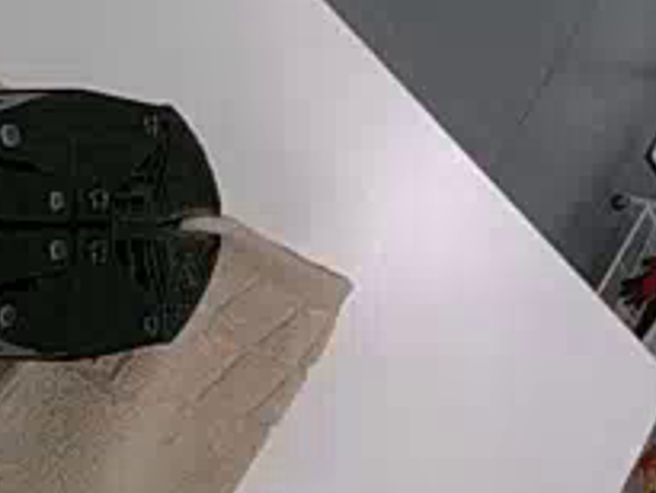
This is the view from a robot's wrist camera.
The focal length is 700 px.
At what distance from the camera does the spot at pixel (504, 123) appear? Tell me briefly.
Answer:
Roughly 149.9 cm from the viewpoint.
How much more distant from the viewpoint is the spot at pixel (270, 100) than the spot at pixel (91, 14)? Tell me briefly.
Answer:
Roughly 4.3 cm.
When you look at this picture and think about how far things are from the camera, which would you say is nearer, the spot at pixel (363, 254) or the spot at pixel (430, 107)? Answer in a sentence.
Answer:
Pretty sure it's the spot at pixel (363, 254).
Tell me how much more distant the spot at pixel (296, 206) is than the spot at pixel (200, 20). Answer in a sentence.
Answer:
Depth difference is 4.3 cm.
